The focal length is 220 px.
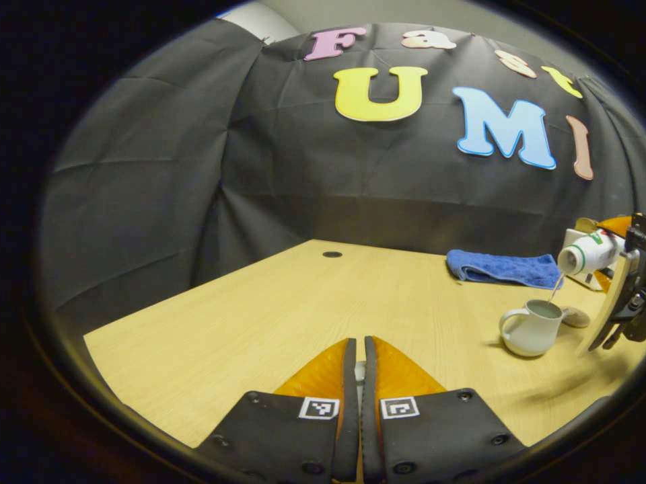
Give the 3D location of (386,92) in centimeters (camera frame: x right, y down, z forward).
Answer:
(20.0, -62.3, 56.9)

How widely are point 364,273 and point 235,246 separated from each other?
2.069ft

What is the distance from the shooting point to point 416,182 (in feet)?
1.989

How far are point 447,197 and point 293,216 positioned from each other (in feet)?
1.815

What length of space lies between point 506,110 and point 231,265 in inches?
52.23

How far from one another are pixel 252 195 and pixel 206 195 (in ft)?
0.685

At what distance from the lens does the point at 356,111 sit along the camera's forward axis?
2.026ft

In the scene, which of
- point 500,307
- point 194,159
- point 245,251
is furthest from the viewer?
point 245,251

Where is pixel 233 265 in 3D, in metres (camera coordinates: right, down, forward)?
(-0.409, 0.116, 0.907)

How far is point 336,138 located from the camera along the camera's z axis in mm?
668

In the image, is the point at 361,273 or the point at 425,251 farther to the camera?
the point at 425,251

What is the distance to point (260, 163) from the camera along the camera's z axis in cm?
77.6

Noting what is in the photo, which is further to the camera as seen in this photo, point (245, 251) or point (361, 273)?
point (245, 251)

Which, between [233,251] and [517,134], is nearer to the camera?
[517,134]

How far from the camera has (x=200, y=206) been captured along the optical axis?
772mm

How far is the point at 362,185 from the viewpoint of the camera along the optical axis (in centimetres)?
68.2

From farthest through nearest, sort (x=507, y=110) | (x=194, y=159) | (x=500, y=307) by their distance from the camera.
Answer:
(x=194, y=159)
(x=507, y=110)
(x=500, y=307)

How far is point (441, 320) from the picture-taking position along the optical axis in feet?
0.920

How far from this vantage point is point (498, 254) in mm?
521

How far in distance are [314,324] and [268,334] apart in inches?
2.79

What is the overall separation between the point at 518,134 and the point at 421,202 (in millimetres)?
480

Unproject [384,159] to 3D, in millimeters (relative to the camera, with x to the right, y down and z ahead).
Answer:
(194, -311, 634)

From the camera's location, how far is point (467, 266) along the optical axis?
420mm
